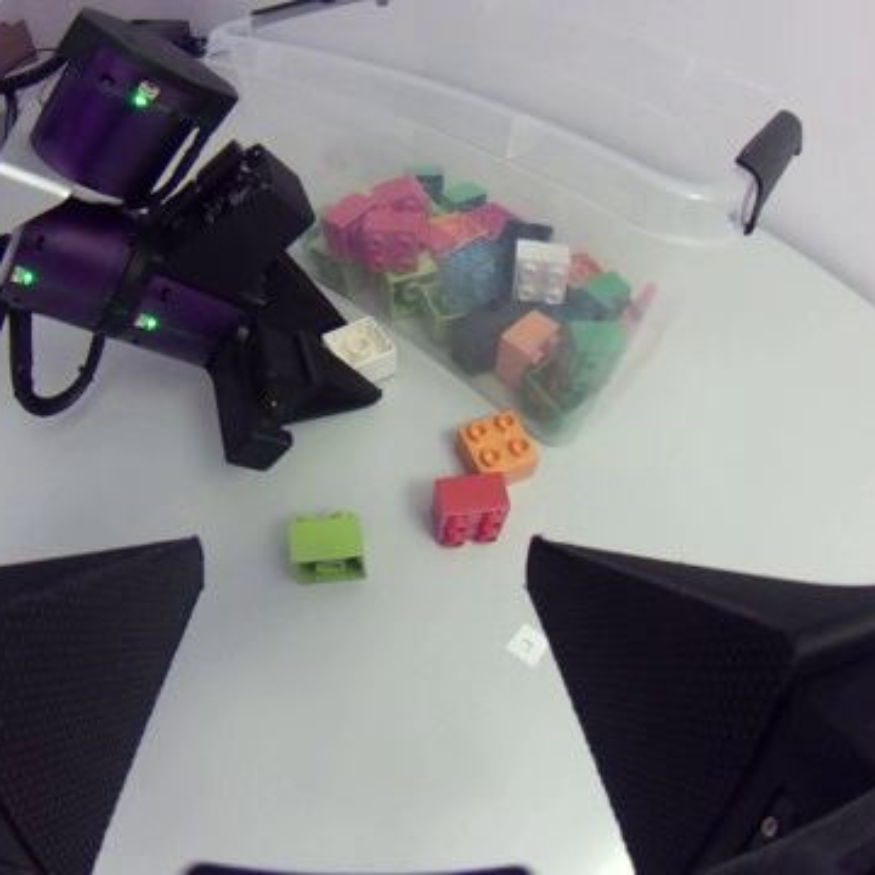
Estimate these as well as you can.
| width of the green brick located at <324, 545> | 3.3 centimeters |
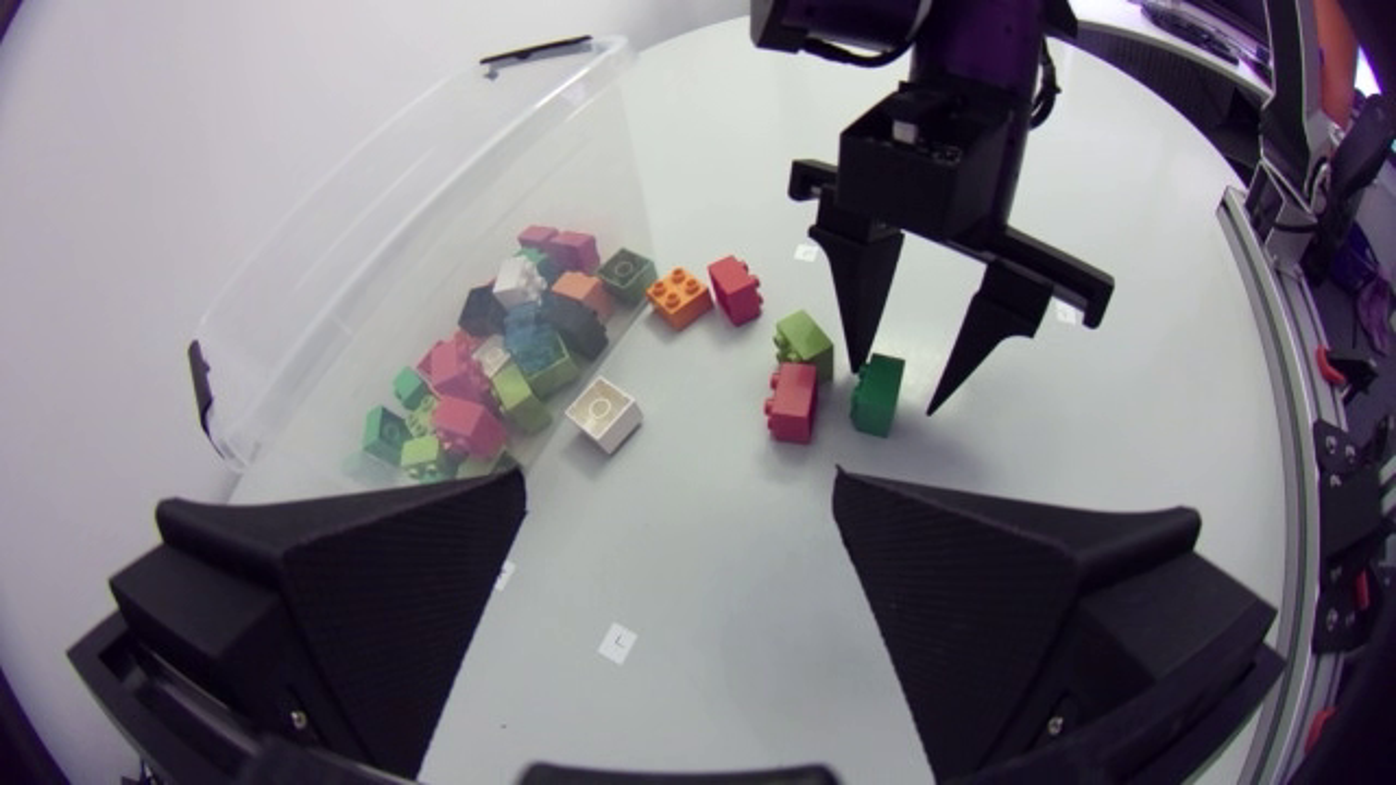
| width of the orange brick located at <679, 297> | 3.7 centimeters |
